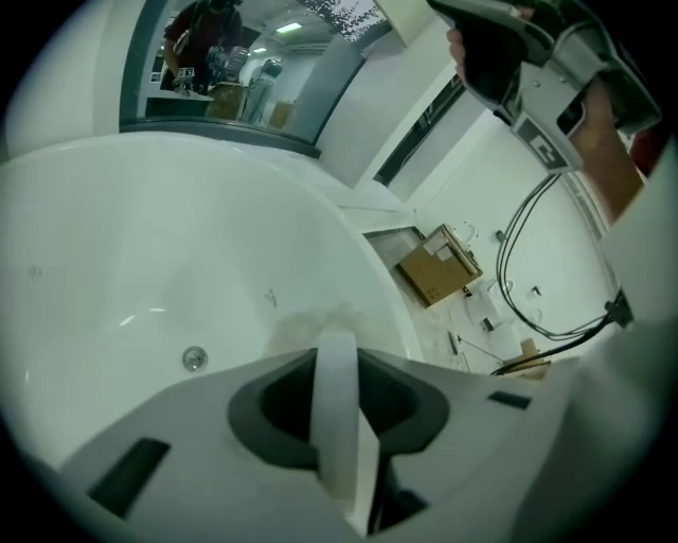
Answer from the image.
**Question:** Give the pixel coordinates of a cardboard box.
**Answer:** (436, 267)

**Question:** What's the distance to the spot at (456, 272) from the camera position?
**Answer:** 1.005m

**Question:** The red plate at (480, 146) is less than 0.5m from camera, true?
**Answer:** not in the image

